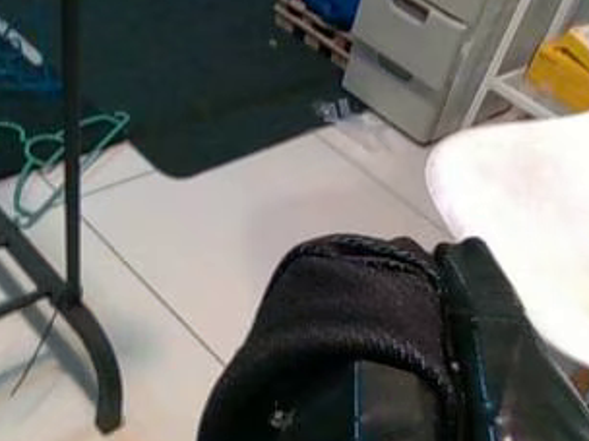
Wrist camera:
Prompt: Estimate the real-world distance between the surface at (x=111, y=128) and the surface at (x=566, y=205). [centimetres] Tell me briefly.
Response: The 3D distance between the surface at (x=111, y=128) and the surface at (x=566, y=205) comes to 83 centimetres.

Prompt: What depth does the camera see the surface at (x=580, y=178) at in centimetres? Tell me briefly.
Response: The surface at (x=580, y=178) sits 84 centimetres from the camera.

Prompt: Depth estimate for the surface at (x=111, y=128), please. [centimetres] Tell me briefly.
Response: The surface at (x=111, y=128) has a depth from the camera of 136 centimetres.

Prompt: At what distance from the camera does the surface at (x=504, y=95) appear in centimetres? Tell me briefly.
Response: The camera sees the surface at (x=504, y=95) at a depth of 142 centimetres.

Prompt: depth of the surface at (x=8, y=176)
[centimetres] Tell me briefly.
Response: The surface at (x=8, y=176) appears at a camera distance of 123 centimetres.

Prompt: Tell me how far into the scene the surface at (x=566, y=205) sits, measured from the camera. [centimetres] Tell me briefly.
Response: The surface at (x=566, y=205) sits 81 centimetres from the camera.

